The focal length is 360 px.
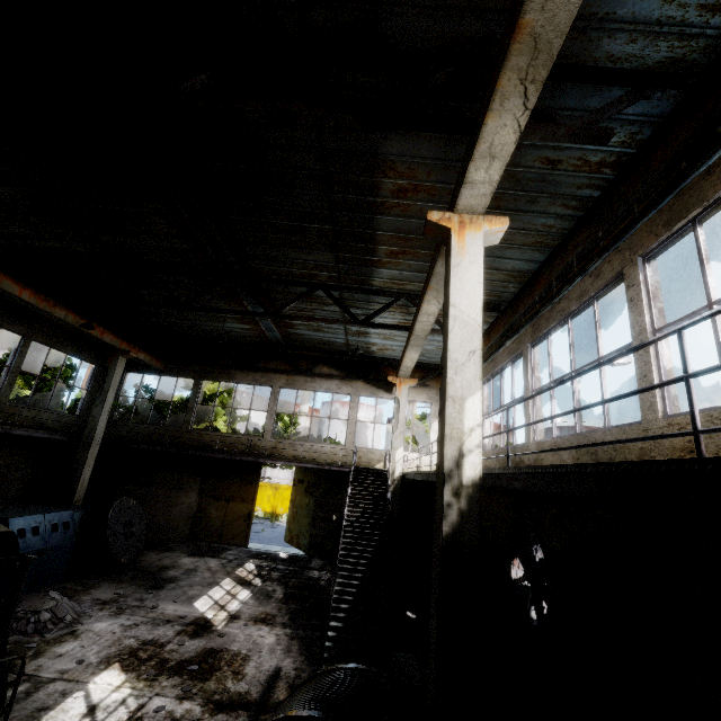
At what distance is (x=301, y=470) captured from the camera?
754 inches

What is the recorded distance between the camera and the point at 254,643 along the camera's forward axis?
314 inches

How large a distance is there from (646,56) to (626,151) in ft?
5.18

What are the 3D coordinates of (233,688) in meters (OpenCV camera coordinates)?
(-2.22, 5.76, 6.32)

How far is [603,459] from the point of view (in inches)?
243

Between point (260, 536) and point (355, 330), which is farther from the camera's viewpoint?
point (260, 536)

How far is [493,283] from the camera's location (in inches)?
416

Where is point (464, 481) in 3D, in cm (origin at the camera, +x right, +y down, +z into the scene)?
(128, 148, 442)

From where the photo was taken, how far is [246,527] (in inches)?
664

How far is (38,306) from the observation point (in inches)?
458

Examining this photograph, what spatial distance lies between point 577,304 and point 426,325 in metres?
3.53

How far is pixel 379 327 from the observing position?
37.4ft

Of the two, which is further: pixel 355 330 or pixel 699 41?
pixel 355 330

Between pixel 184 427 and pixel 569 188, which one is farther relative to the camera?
pixel 184 427

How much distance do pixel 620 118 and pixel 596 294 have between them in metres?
2.87

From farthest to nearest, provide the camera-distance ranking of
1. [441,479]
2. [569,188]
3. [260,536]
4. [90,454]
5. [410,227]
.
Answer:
[260,536] > [90,454] > [410,227] > [569,188] > [441,479]

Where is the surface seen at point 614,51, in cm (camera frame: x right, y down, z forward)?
(339, -413, 482)

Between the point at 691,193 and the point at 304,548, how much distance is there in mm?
17762

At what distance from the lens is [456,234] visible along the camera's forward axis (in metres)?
5.48

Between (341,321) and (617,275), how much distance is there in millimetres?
7251

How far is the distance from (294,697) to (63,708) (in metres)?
5.00

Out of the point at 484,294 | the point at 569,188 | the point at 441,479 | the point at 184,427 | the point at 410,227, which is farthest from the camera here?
the point at 184,427

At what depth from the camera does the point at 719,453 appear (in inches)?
163
